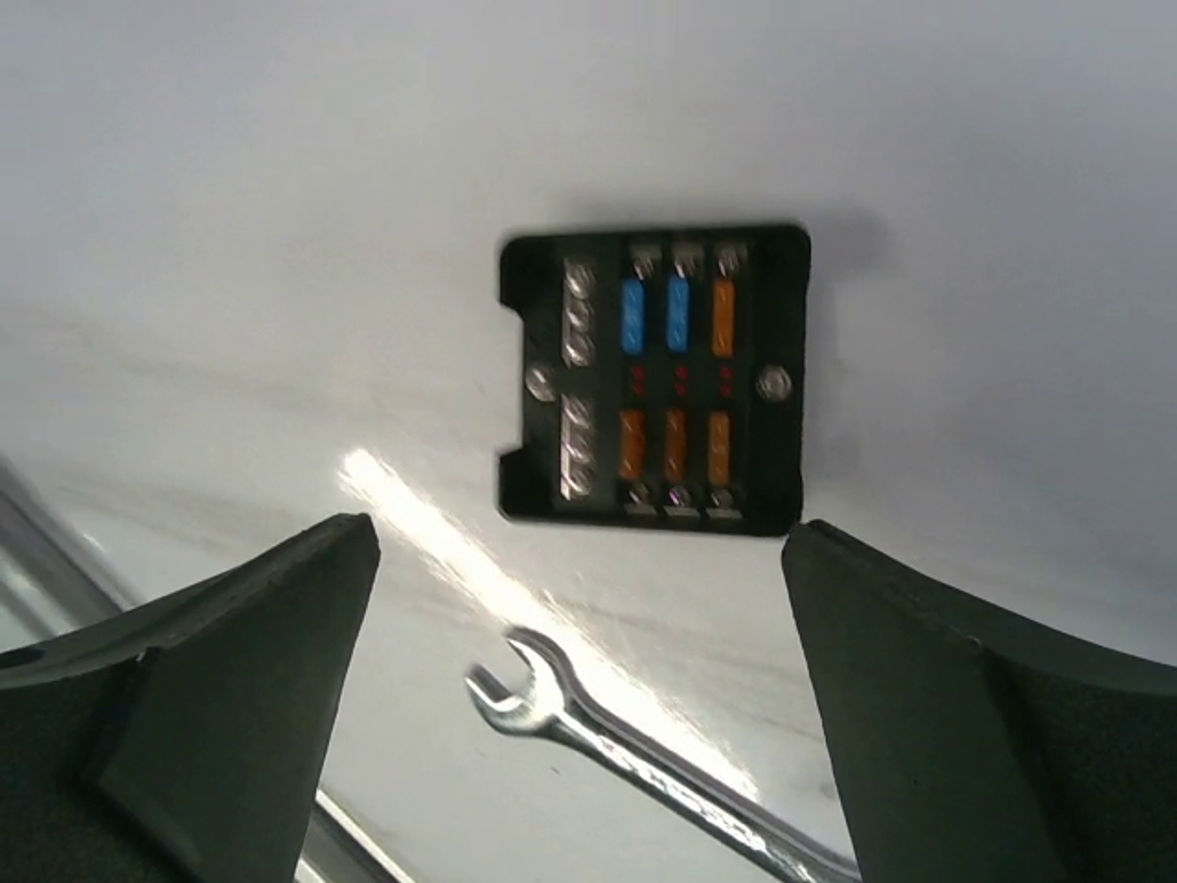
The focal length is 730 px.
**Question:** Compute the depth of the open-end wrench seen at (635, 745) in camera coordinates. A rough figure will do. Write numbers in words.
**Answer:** Twenty-four centimetres.

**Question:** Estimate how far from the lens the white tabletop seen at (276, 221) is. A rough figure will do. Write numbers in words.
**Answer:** Twenty-seven centimetres.

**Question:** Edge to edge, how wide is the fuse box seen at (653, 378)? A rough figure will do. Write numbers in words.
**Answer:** Eight centimetres.

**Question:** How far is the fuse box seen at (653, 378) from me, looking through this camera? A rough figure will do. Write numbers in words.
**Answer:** Twenty-one centimetres.

